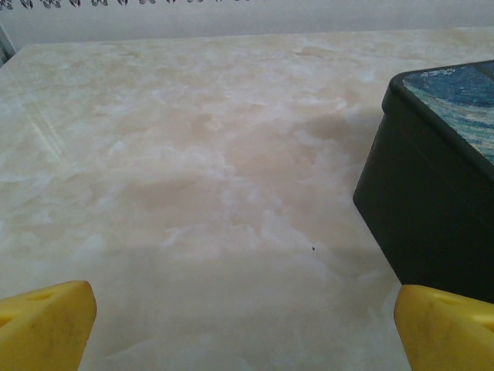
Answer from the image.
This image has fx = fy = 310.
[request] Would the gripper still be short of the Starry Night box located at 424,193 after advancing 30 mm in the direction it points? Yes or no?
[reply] yes
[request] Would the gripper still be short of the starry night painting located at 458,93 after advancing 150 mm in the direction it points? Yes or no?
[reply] no
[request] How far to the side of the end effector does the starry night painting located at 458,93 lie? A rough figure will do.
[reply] 10 cm to the right
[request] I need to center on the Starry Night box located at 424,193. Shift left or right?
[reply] right
